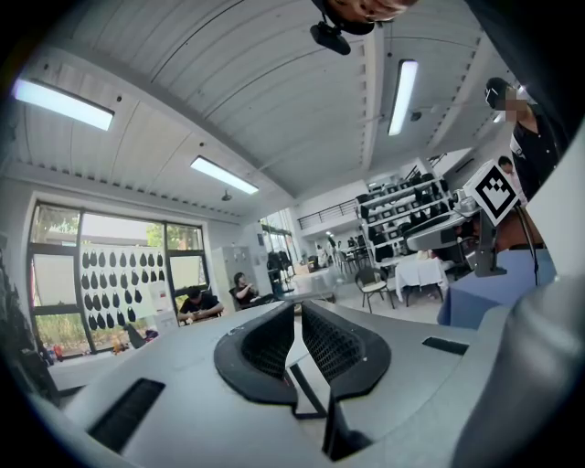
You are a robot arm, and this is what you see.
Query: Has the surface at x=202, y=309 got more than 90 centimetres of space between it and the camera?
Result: yep
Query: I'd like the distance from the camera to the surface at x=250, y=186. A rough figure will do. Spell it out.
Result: two hundred twenty-one centimetres
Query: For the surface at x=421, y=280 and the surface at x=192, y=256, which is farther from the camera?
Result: the surface at x=192, y=256
